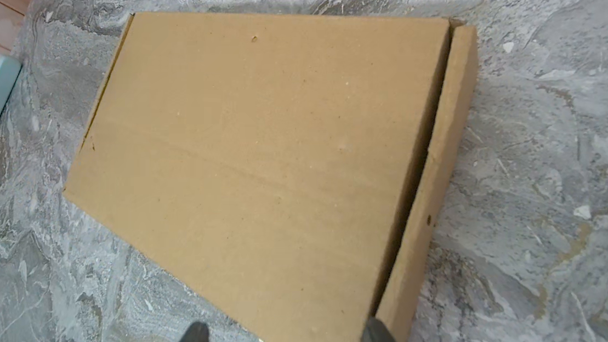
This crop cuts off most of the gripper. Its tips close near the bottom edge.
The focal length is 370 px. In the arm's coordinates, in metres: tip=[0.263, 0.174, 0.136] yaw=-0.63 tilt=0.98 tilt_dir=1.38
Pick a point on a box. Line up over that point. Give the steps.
Box: pixel (267, 161)
Where the gripper would land: (404, 313)
Offset right in the picture ≈ -0.054 m
Offset up in the picture ≈ 0.072 m
Picture right, in the arm's axes = (cos(yaw), sin(yaw)) = (cos(-0.63), sin(-0.63)) = (0.808, -0.589)
Picture up, in the arm's axes = (-sin(yaw), cos(yaw)) = (0.589, 0.808)
Move = offset right × picture right + offset up × picture up = -0.054 × (0.808, -0.589) + 0.072 × (0.589, 0.808) = (-0.001, 0.090) m
Goal = tip + move = (0.263, 0.174) + (-0.001, 0.090) = (0.262, 0.264) m
Length of the move = √((-0.001)² + 0.090²) = 0.090 m
Lined up before the move (within 0.02 m)? 0.090 ≥ 0.02, so no
